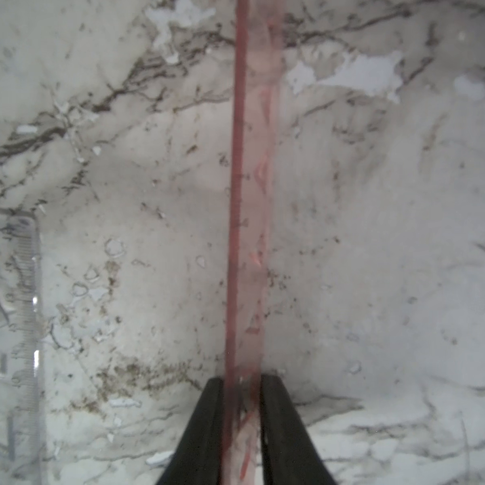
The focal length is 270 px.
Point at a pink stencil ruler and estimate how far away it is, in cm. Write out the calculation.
Pixel: (263, 118)
Edge pixels: (229, 241), (267, 242)
Apparent size = √((267 − 229)² + (242 − 241)²) = 38 px
True size ≈ 1.2 cm
Depth = focal length × true size / apparent size = 270 × 1.2 / 38 = 8.5 cm
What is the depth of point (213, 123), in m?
0.080
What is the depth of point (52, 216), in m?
0.086
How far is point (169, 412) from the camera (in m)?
0.100
